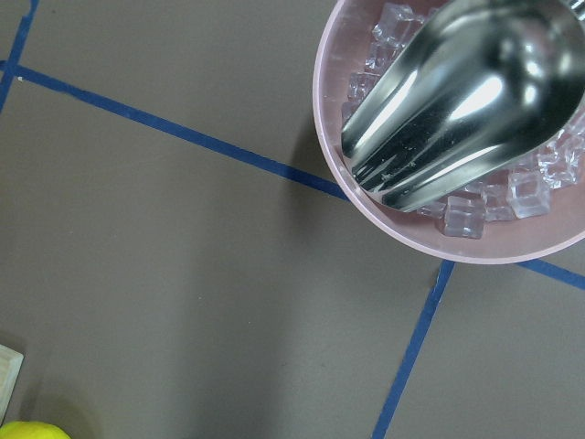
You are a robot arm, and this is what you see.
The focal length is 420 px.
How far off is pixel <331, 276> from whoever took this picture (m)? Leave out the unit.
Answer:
0.349
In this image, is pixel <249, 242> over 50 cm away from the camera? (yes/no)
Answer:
No
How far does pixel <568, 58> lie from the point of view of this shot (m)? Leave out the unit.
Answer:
0.238
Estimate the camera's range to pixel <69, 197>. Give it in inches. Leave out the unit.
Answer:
14.3
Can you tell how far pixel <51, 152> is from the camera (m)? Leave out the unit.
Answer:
0.363
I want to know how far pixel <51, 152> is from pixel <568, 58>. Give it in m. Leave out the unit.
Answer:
0.386
